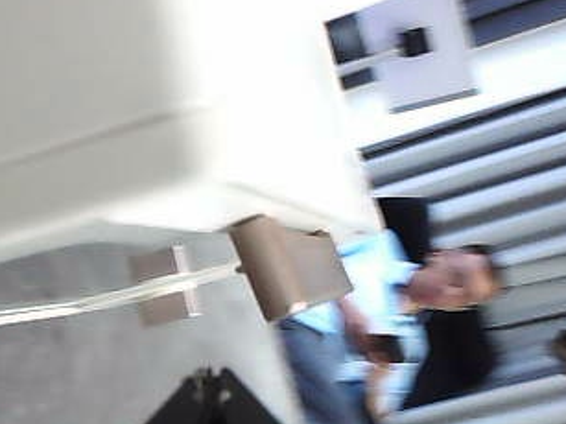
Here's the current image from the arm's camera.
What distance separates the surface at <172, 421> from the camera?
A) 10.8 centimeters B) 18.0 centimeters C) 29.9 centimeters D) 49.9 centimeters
A
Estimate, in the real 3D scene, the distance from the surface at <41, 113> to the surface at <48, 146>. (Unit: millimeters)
6 millimeters
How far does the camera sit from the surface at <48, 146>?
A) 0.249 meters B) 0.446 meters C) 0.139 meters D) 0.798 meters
C
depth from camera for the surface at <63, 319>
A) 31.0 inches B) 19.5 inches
B
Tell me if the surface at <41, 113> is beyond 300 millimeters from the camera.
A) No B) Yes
A
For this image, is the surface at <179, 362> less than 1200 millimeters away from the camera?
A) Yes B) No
A
